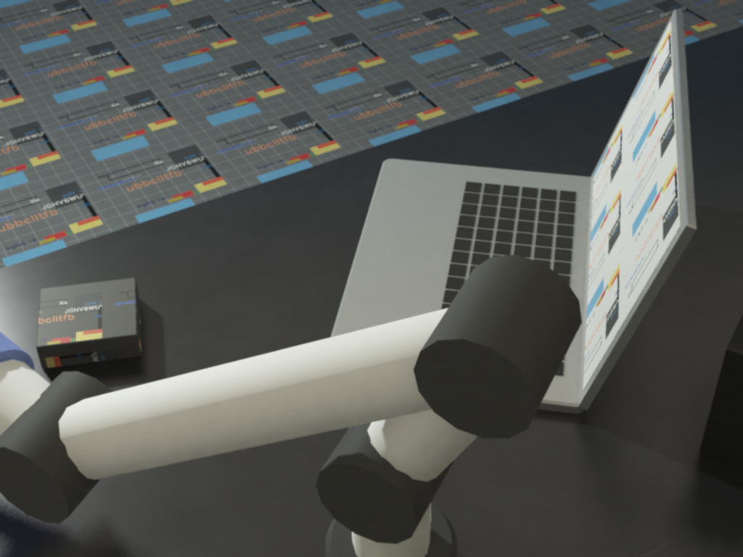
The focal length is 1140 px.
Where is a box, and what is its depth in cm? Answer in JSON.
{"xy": [88, 323], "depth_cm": 98.3}
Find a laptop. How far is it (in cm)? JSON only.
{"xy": [546, 222], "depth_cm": 110.8}
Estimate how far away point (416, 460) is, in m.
0.686
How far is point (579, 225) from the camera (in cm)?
110.4
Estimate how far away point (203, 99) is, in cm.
262.5
